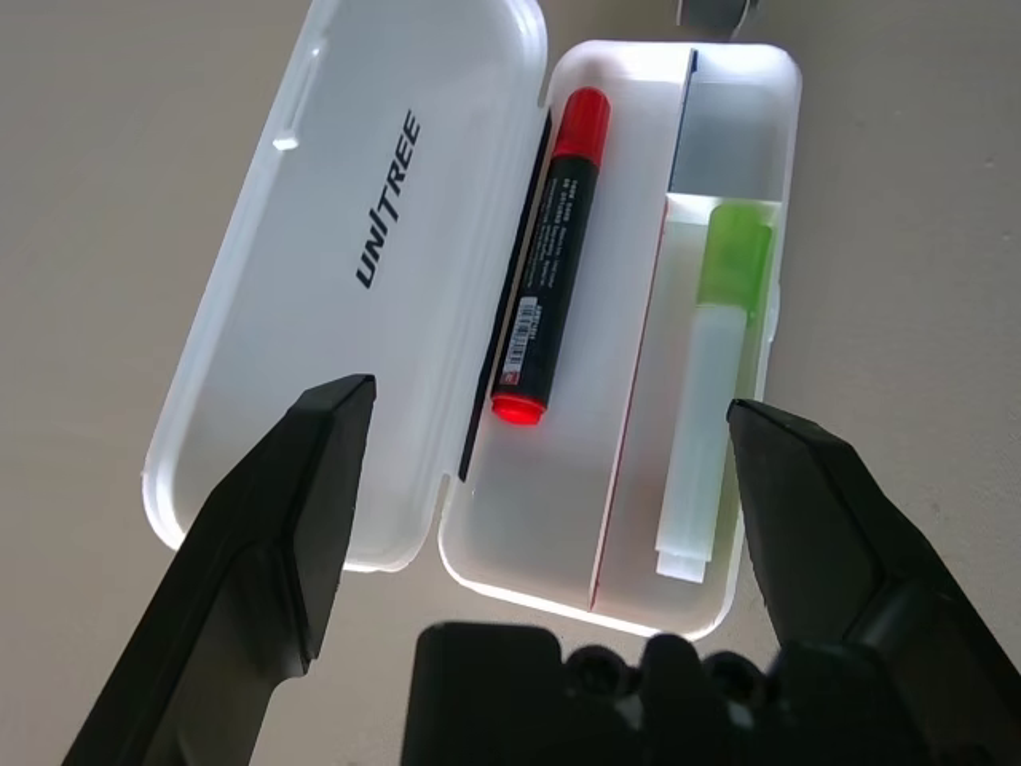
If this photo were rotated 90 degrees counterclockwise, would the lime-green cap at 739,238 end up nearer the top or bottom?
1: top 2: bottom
1
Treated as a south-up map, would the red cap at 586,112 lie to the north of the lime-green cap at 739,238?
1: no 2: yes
1
